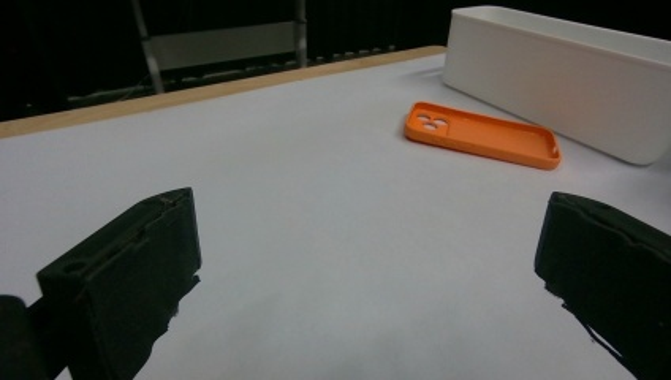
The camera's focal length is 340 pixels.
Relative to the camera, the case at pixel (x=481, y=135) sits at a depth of 0.369 meters.
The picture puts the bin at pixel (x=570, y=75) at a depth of 0.347 meters.
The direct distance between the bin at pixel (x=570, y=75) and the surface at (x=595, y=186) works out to 0.120 meters.
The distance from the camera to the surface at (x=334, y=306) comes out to 0.200 meters.
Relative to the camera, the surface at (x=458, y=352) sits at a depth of 0.181 meters.
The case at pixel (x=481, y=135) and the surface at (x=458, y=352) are 0.254 meters apart.
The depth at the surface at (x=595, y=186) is 0.308 meters.
